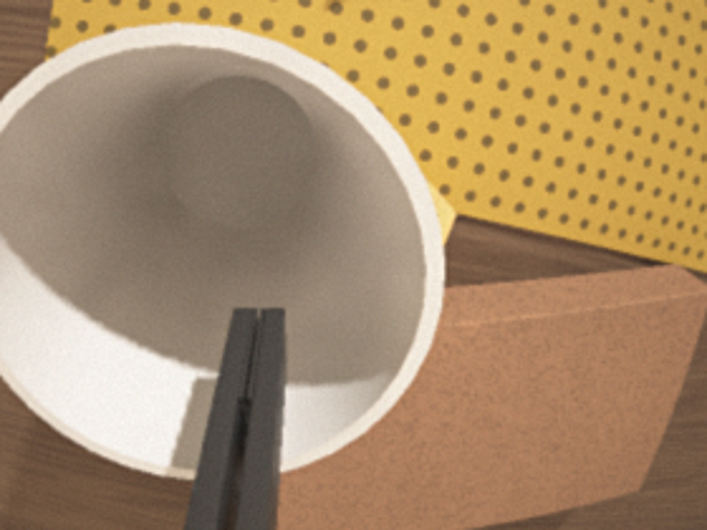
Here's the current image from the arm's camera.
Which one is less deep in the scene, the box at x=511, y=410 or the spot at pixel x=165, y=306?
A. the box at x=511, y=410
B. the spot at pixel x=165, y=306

B

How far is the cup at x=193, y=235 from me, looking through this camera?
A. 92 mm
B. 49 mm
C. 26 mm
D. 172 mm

D

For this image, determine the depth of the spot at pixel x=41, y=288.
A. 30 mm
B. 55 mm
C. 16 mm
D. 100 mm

D

